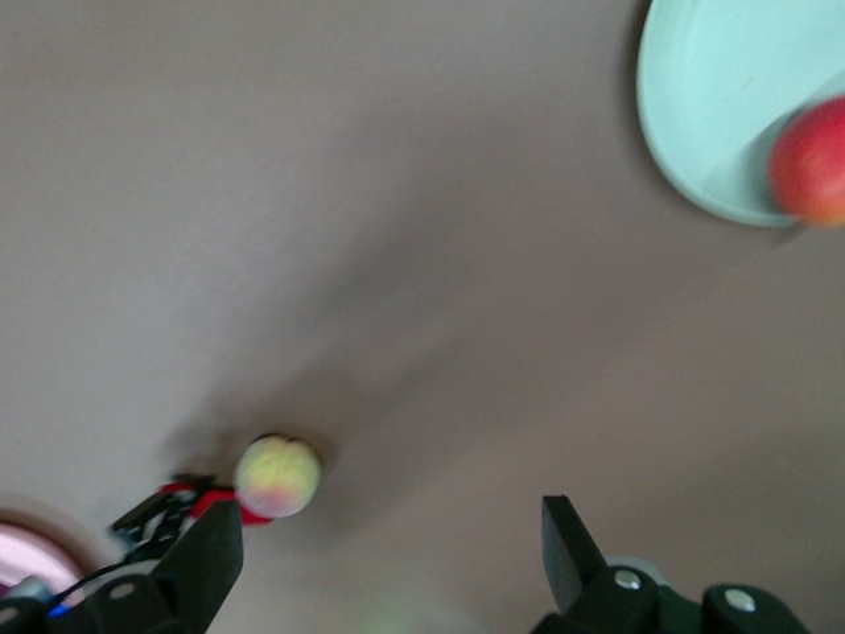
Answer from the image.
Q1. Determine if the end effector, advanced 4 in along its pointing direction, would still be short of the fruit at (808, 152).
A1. yes

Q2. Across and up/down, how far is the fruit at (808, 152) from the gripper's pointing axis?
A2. 24.8 cm to the right, 14.4 cm up

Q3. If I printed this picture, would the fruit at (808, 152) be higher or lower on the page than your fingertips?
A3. higher

